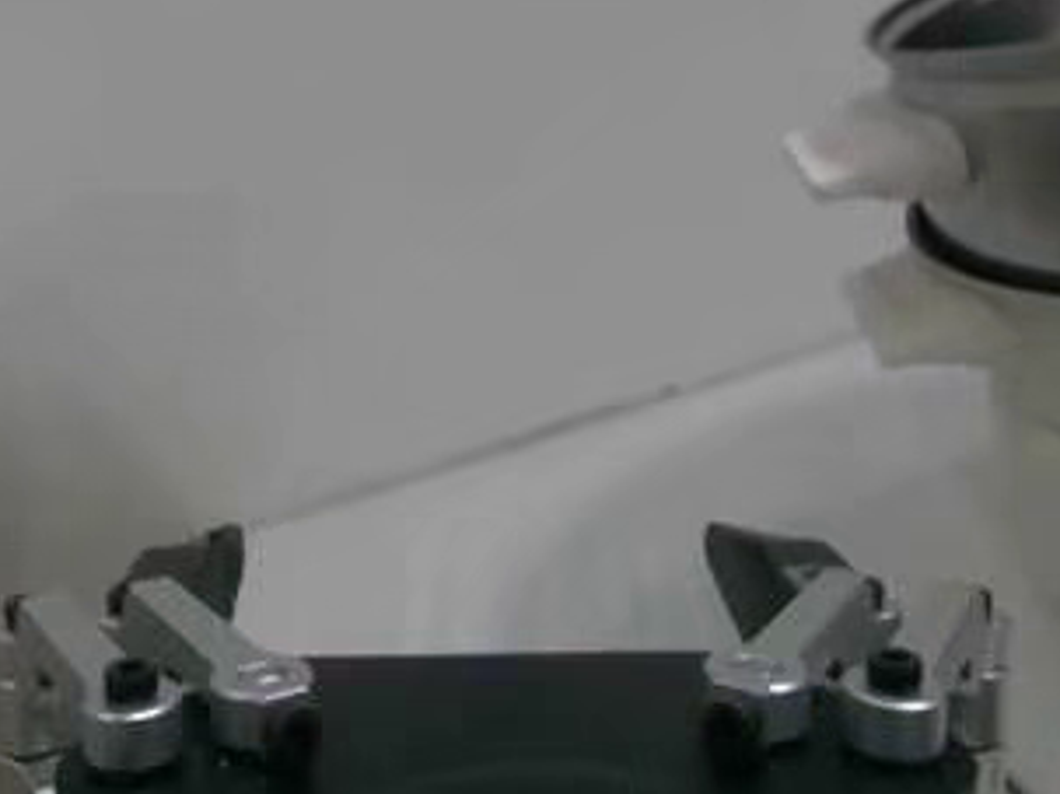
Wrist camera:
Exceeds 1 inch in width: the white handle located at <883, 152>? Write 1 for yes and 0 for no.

1

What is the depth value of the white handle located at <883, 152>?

I'd say 0.36 meters.

